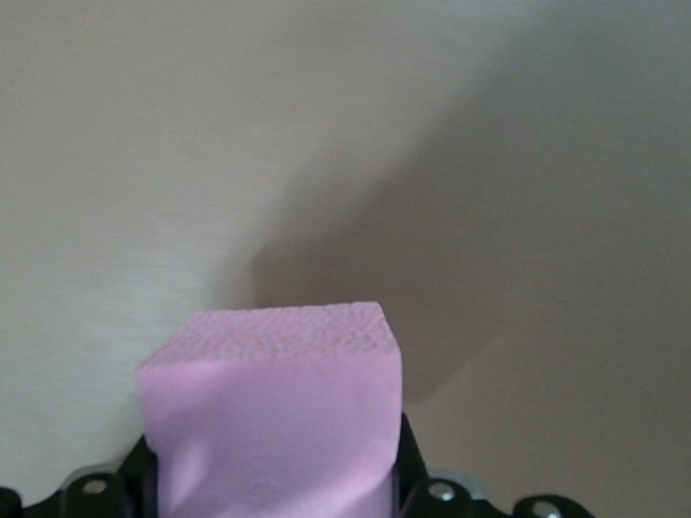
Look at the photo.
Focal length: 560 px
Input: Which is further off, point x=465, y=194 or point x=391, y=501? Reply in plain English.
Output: Point x=465, y=194 lies farther out.
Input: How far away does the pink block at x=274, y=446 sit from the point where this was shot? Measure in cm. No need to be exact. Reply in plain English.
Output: The camera is 13 cm from the pink block at x=274, y=446.
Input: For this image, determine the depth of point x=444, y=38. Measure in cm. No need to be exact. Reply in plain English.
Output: 20 cm.
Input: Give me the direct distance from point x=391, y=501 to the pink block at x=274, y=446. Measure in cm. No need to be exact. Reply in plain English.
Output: 3 cm or so.
